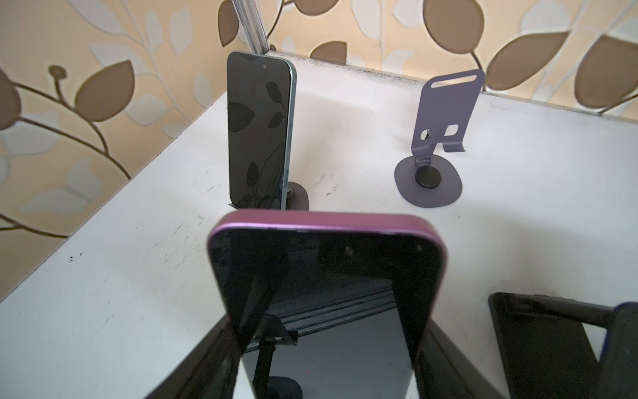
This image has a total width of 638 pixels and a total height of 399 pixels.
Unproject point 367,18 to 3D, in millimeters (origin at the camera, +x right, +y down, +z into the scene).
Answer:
(73, -301, 412)

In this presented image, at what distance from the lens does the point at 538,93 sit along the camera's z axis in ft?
1.202

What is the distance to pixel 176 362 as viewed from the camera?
0.231 m

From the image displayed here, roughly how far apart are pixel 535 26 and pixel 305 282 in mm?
457

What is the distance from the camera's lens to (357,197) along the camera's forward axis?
30.5 centimetres

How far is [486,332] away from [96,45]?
615 mm

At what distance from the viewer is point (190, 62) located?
46.4 centimetres

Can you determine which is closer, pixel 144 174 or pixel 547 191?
pixel 547 191

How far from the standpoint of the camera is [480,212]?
272mm

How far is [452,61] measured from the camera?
39.4 centimetres

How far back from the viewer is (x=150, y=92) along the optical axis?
1.375 feet

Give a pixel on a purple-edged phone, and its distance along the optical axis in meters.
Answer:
(324, 276), 0.069 meters

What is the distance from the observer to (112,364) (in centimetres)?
23.8

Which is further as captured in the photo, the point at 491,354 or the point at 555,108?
the point at 555,108

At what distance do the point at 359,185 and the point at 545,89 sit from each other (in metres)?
0.341

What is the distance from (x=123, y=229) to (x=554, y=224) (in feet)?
1.840

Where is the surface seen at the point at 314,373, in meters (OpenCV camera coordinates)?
(-0.005, 0.071, 0.095)

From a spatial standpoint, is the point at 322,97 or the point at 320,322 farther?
the point at 322,97
